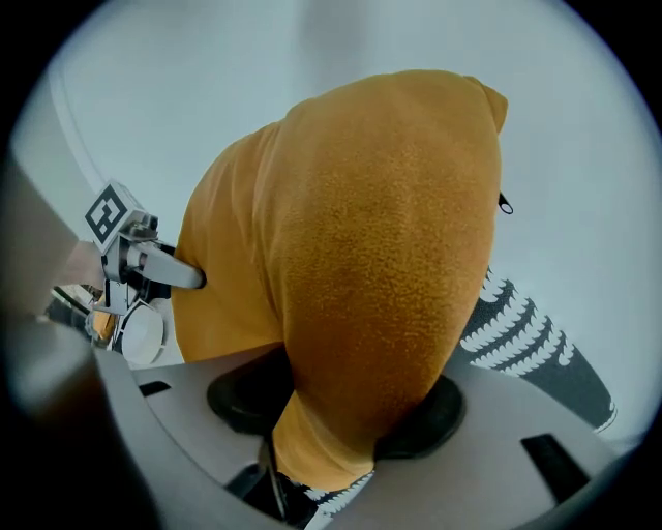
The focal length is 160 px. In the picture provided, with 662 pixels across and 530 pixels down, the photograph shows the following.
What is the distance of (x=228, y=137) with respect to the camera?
2.111ft
